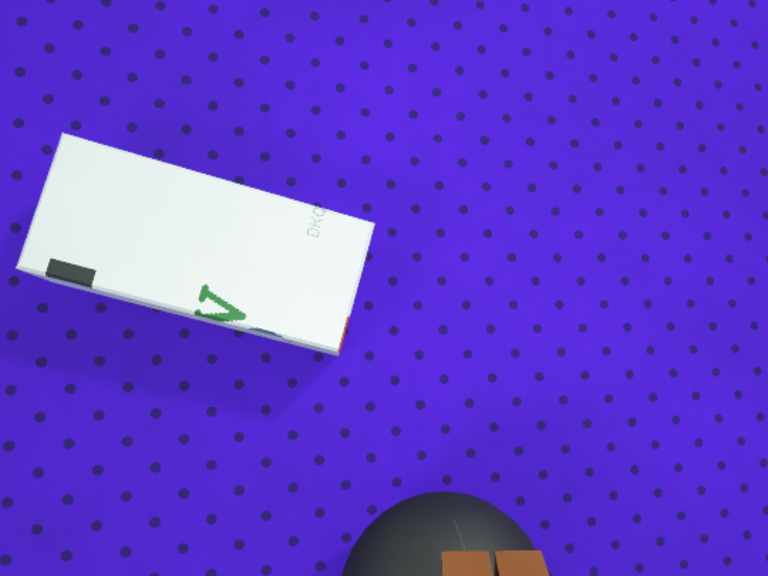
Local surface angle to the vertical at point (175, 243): 90 degrees
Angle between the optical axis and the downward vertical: 9 degrees
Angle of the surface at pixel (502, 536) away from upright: 34 degrees
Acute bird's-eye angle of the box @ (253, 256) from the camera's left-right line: 15 degrees
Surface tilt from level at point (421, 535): 52 degrees
